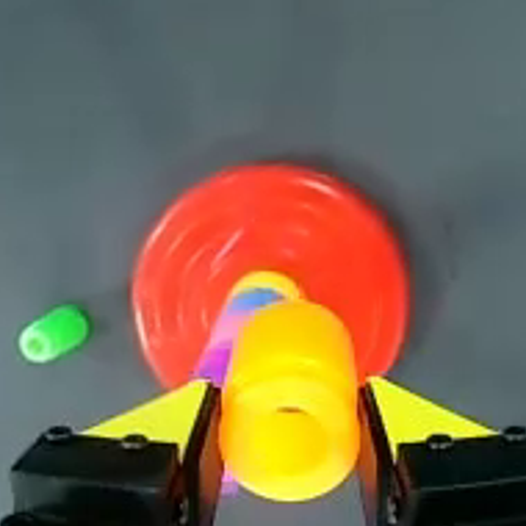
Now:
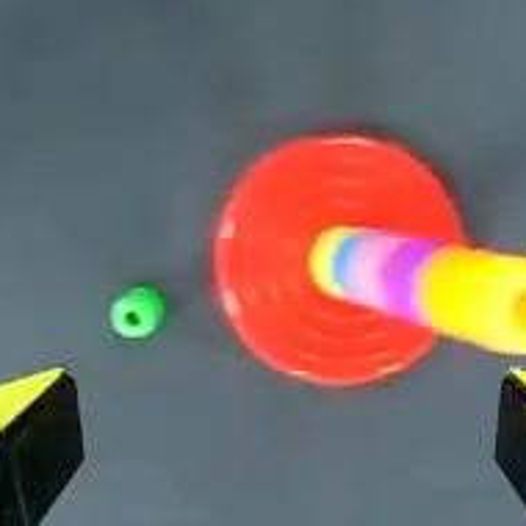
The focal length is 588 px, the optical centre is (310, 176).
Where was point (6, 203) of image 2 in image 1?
out of view
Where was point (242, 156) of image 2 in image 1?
[169, 184]
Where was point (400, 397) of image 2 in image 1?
hidden
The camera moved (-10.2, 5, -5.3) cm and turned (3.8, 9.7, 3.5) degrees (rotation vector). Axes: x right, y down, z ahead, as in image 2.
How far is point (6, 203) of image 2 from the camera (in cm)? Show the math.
Same point in image 1: out of view, so can't triangulate
Depth by eye ≈ 37.2 cm
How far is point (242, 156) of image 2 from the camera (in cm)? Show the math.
Same point in image 1: (169, 184)
Lens distortion: small
Without the rotation = (169, 184) rotated by (-3.8, -9.7, -3.5) degrees = (59, 237)
Parallax in x = 59 - 242 = -183 px
Pixels from centre = 59 - 310 = -251 px
Depth = (focal length * move right - pixels from centre * move ahead) / parallax = (588 * (-10.2) - (-251) * (-5.3)) / (-183) = (-5997.6 - 1330.3) / (-183) = -7327.9 / (-183) = 40.0 cm
